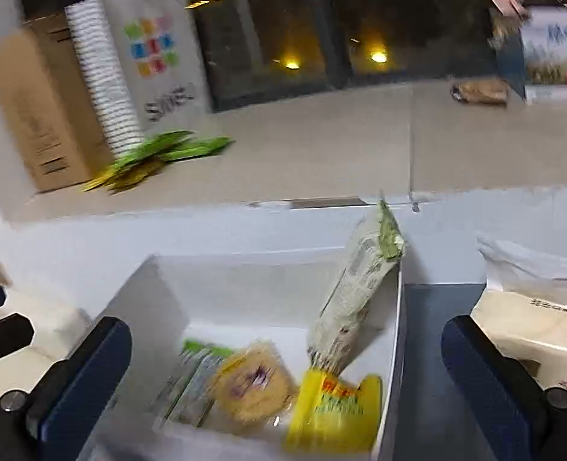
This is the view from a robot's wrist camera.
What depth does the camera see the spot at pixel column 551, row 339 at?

The depth is 9.1 in.

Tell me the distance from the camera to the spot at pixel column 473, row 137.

Looks like 18.0 in.

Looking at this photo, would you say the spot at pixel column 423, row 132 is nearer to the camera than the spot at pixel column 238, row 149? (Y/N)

Y.

